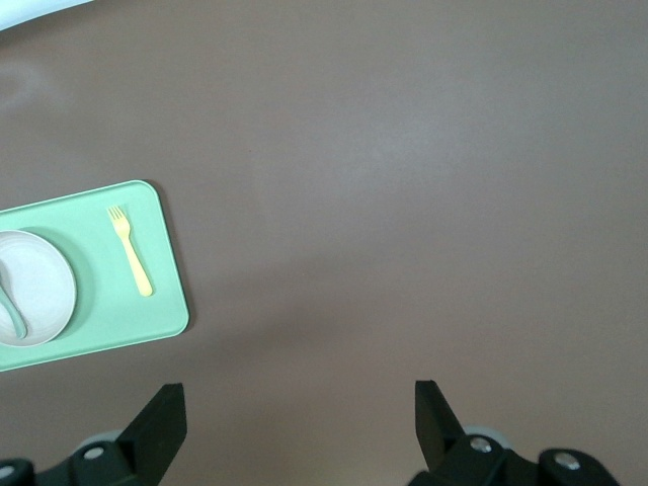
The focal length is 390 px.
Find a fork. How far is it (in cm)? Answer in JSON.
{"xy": [133, 258], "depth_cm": 64.8}
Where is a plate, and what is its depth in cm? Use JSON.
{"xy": [39, 288], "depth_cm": 65.7}
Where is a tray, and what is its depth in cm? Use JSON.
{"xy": [152, 303], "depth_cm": 65.7}
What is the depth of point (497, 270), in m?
0.630
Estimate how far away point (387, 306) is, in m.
0.644
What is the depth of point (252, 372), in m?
0.667
